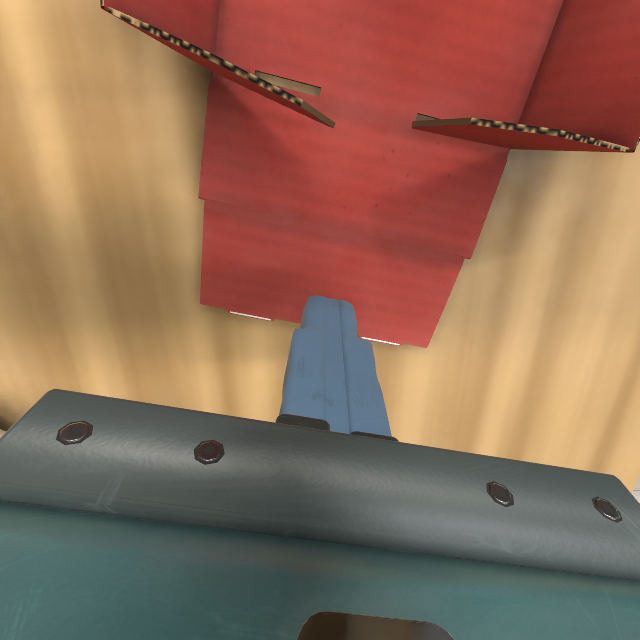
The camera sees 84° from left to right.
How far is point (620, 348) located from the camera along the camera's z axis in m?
0.212

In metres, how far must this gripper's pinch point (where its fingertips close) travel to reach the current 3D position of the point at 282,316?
0.050

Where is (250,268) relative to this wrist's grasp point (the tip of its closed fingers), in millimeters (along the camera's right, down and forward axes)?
(-40, -26, 34)

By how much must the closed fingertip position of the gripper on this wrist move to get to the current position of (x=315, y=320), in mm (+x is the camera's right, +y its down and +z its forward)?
(-4, 1, -25)

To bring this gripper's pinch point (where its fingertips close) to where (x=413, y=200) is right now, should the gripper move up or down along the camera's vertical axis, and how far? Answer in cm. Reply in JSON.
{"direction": "up", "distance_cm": 5.9}

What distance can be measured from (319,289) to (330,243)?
25 mm

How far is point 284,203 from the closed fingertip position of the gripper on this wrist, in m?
0.065

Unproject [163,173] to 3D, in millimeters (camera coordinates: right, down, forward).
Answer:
(-76, -71, 171)

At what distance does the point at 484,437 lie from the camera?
23.4cm

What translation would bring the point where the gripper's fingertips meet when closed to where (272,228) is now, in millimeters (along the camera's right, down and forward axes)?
(-27, -46, 27)

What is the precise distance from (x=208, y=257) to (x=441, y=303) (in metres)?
0.129

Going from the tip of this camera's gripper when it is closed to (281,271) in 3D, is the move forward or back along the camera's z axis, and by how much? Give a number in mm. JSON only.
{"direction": "forward", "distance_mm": 35}

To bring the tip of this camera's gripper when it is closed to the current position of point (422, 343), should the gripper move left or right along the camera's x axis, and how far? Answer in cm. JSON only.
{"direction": "right", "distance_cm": 5.7}

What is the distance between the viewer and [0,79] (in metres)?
0.156

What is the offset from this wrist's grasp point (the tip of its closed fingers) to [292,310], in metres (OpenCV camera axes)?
(-0.018, -0.004, 0.043)

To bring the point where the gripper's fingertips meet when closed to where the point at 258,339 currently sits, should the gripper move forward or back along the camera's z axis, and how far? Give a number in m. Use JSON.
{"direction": "forward", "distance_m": 0.052}

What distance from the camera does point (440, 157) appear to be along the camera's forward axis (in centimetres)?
17.0

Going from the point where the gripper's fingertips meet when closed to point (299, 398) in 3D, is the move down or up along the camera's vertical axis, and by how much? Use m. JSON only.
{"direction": "down", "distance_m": 0.021}

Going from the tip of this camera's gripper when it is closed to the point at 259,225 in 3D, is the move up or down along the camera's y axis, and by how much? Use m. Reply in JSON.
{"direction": "up", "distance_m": 0.047}

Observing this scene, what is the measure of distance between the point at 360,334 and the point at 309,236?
0.204 ft
